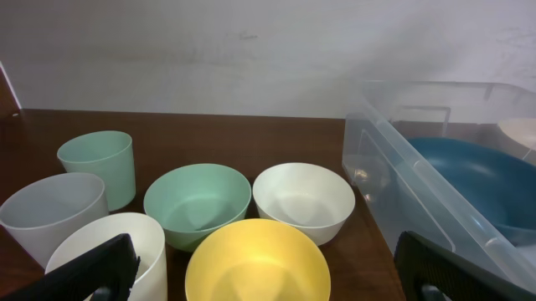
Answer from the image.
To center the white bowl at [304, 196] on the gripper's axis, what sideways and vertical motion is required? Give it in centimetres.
Aligning the claw with the white bowl at [304, 196] in the tool frame takes 5.0 centimetres right and 15.1 centimetres down.

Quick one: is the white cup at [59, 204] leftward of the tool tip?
yes

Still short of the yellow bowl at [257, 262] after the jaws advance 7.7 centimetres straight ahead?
yes

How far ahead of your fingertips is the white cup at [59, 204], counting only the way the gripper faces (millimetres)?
Roughly 151 millimetres.

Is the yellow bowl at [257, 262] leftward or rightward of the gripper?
Going by the photo, left.

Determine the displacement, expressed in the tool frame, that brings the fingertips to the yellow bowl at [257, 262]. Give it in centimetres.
Move the gripper 1.1 centimetres left, 15.7 centimetres down and 13.2 centimetres forward.

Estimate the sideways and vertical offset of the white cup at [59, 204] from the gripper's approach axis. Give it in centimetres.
In the gripper's frame, pointing the fingers straight at the white cup at [59, 204] calls for a shift of 21.4 centimetres left and 9.7 centimetres down.

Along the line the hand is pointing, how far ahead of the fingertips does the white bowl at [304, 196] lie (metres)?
About 0.242 metres.

